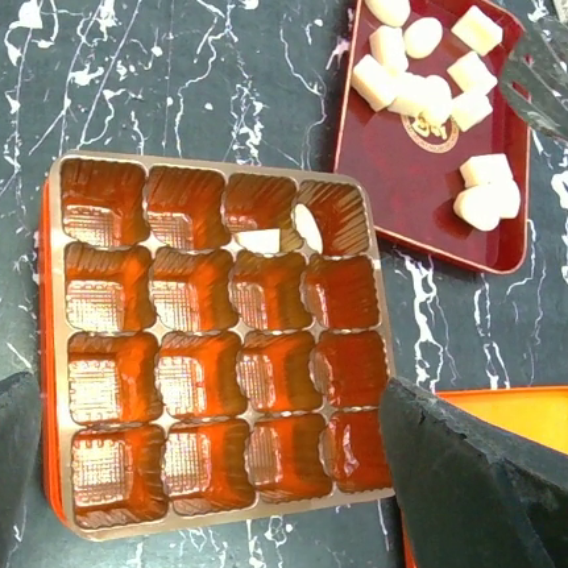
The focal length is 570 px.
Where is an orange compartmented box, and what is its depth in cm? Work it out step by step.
Position in the image: (218, 348)
Opposite edges: (213, 164), (220, 522)
Size in pixels = √((220 - 213)² + (522 - 164)²) = 358 px
Physical size ≈ 17.8 cm
Distance = focal length · physical size / size in pixels = 570 · 17.8 / 358 = 28.3 cm
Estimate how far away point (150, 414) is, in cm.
28.1
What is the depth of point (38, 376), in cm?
30.8
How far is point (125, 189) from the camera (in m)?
0.303
